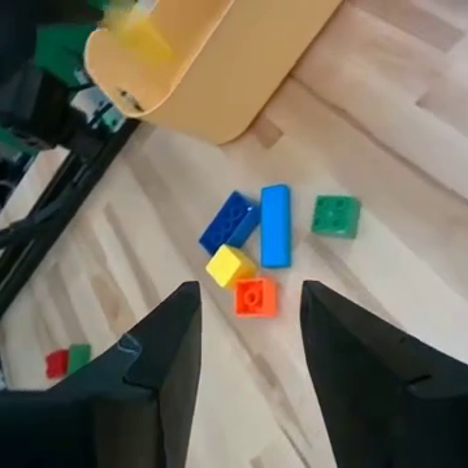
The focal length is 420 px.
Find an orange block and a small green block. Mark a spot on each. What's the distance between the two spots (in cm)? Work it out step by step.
Orange block: pixel (255, 293), depth ≈ 37.1 cm
Small green block: pixel (336, 216), depth ≈ 34.3 cm
Offset in the image plane ≈ 9.1 cm
Depth offset = 37.1 − 34.3 = 2.8 cm
Distance = √(offset in the image plane² + depth offset²) = √(9.1² + 2.8²) = 9.5 cm
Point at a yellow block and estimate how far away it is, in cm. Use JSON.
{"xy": [229, 267], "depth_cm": 38.5}
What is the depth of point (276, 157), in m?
0.418
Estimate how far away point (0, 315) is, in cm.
69.1
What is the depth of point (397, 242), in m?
0.327
